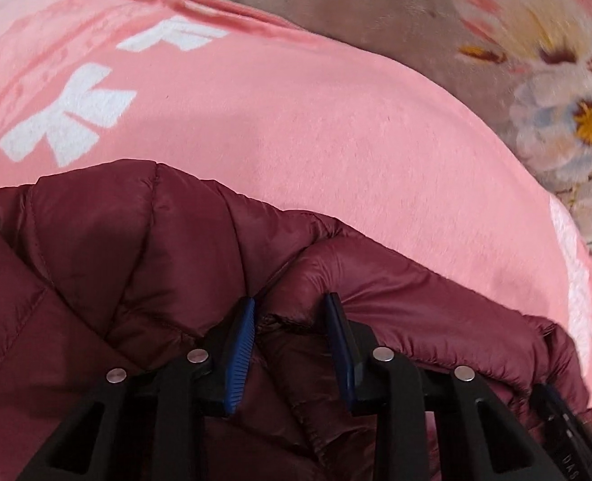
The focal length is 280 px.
**Say the depth of pixel (269, 14). Report lengths in centimetres.**
24.0 centimeters

**Depth of pixel (151, 397) from the viewer (centimetres)?**
6.2 centimeters

**Along the viewing direction, how far away is pixel (361, 412) (centimetres)?**
6.6 centimeters

